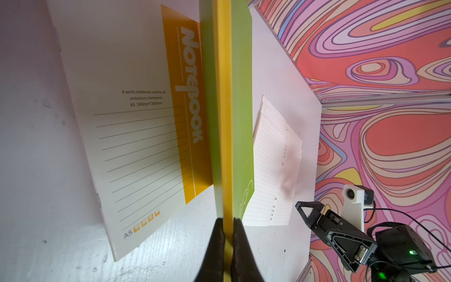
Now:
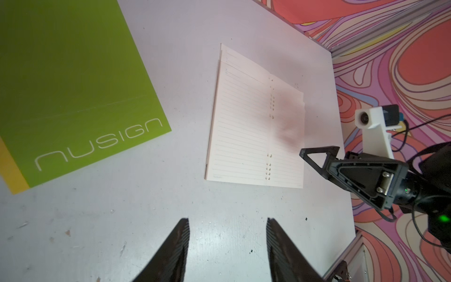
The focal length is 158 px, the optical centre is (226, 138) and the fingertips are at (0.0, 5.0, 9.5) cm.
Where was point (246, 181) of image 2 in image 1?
[257, 223]
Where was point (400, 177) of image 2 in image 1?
[371, 251]
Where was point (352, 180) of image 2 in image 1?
[339, 245]
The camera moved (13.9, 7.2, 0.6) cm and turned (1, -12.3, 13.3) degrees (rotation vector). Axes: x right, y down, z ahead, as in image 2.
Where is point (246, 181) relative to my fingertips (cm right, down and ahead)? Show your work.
In image 1: (257, 223)
Lens distortion: small
With the camera's turn undone = (257, 223) rotated by (-1, 12.3, -13.3) degrees = (316, 219)
Shift in x = 316 - 246 = 70 px
Pixels from centre = 316 - 226 = 90 px
Depth = (focal length · move right - pixels from centre · move ahead) / shift = (158 · 13.9 - 90 · 0.6) / 70 = (2196.2 - 54) / 70 = 2142.2 / 70 = 30.6 cm
Right of the camera ≈ 3.9 cm
Down from the camera ≈ 7.8 cm
From the fingertips = (right, down, depth) - fingertips = (3.9, 7.8, 30.6) - (0.0, 5.0, 9.5) = (3.9, 2.8, 21.1) cm
Between the fingers? no
